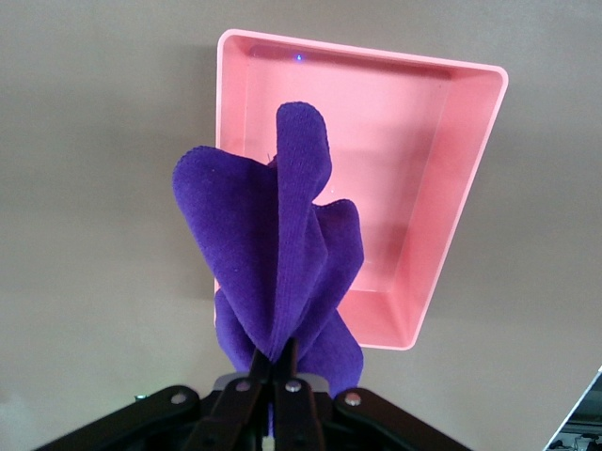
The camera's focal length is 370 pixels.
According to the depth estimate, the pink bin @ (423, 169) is 17.1 inches from the camera.
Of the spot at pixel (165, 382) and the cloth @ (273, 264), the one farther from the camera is the spot at pixel (165, 382).
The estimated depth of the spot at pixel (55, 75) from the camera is 15.2 inches.
